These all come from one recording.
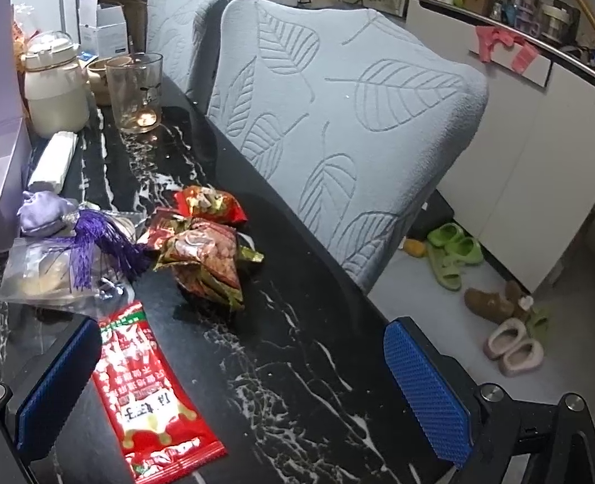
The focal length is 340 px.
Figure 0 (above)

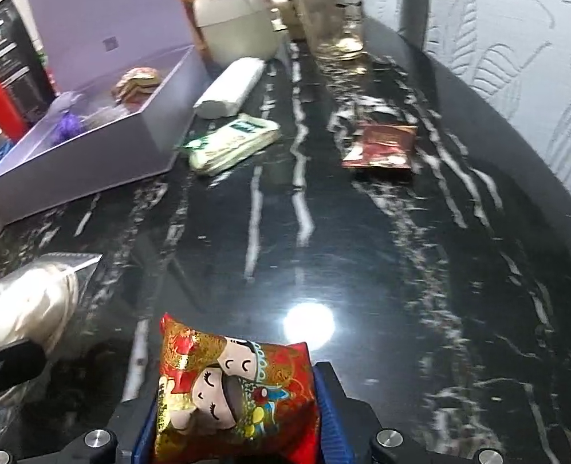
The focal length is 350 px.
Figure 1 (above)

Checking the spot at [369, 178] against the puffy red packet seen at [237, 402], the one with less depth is the puffy red packet seen at [237, 402].
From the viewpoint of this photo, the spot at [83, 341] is 166 mm away.
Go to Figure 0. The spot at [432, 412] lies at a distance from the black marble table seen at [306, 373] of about 162 mm.
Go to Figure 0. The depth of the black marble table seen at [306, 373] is 233 mm.
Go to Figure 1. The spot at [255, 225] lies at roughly 203 mm from the camera.
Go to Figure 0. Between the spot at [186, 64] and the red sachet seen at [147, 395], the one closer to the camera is the red sachet seen at [147, 395].
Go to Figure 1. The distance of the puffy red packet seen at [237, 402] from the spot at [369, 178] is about 164 mm.
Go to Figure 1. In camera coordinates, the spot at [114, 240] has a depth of 225 mm.
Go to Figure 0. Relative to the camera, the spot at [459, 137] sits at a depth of 251 mm.
